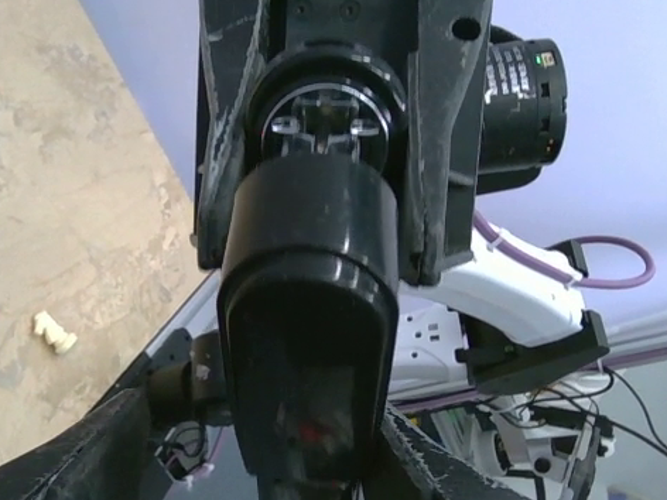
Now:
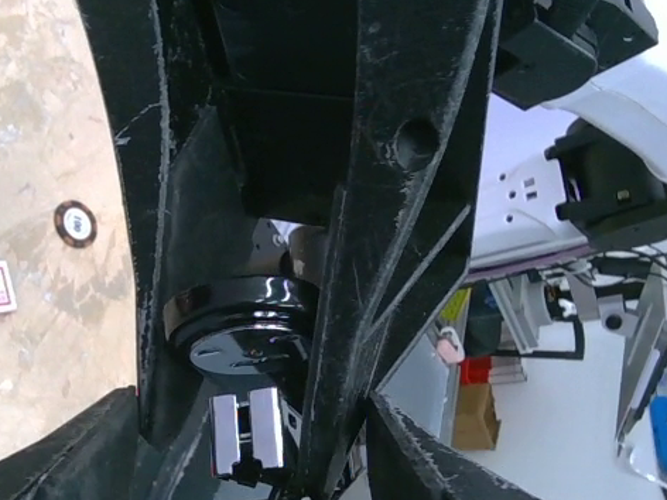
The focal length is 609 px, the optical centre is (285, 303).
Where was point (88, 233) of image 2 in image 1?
out of view
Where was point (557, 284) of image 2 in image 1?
[507, 434]
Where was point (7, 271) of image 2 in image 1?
out of view
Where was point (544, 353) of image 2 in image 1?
out of view
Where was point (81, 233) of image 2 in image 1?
out of view
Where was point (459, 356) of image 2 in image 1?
hidden
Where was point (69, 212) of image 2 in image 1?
out of view
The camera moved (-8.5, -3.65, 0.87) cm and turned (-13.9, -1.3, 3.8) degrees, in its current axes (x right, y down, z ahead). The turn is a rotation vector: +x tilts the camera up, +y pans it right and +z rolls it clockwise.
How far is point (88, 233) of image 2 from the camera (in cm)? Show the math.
Same point in image 1: out of view, so can't triangulate
Depth ≈ 50.7 cm
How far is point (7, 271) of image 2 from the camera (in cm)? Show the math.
Same point in image 1: out of view, so can't triangulate
Depth ≈ 44.2 cm
